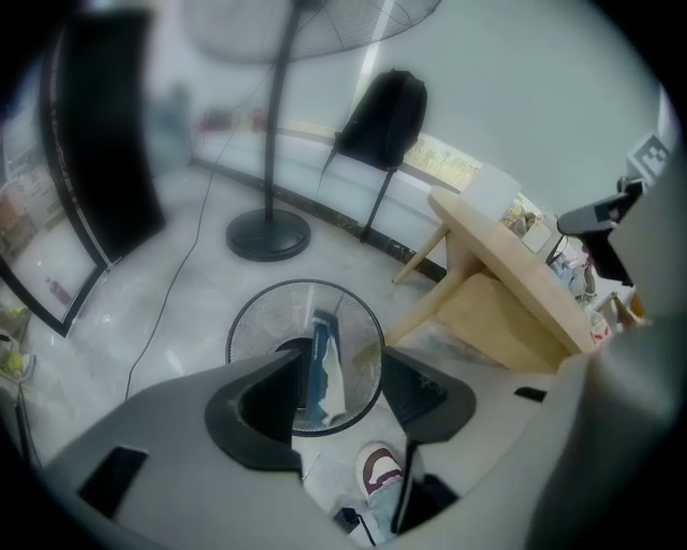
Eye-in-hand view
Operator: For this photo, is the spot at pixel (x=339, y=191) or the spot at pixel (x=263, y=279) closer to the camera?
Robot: the spot at pixel (x=263, y=279)
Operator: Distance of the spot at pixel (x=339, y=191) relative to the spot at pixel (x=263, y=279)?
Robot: about 55 centimetres
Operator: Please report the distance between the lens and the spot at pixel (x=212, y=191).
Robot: about 88 centimetres
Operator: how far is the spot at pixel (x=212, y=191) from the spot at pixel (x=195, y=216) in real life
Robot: about 35 centimetres
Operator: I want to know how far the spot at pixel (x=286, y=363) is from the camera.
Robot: about 7 centimetres
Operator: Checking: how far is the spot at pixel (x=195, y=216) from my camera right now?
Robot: about 68 centimetres
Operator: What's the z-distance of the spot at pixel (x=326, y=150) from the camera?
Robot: about 66 centimetres
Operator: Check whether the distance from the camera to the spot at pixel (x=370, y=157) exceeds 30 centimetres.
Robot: yes
